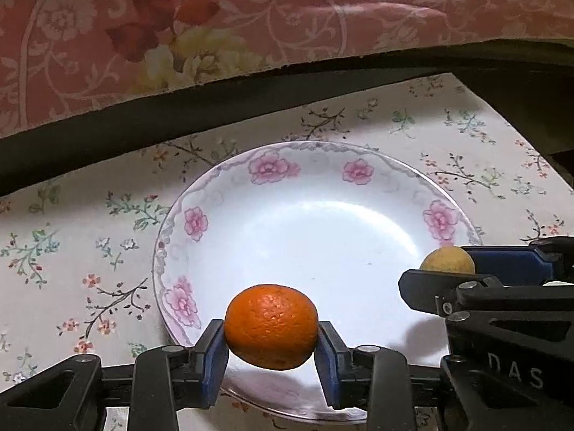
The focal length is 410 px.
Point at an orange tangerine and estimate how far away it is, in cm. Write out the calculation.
Location: (272, 327)
Opposite edges: (262, 368), (281, 285)
Size in the image = sqrt((281 - 262)^2 + (368 - 285)^2) = 85 px
Real size: about 3.0 cm
Distance = focal length * real size / size in the image = 410 * 3.0 / 85 = 14.5 cm
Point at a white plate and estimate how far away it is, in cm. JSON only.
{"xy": [320, 207], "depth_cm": 26.5}
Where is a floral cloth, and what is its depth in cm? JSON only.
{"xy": [5, 261], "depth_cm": 23.4}
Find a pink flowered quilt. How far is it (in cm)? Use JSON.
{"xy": [222, 11], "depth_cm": 25.4}
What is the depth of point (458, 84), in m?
0.344
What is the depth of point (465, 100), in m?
0.354
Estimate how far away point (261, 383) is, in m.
0.173
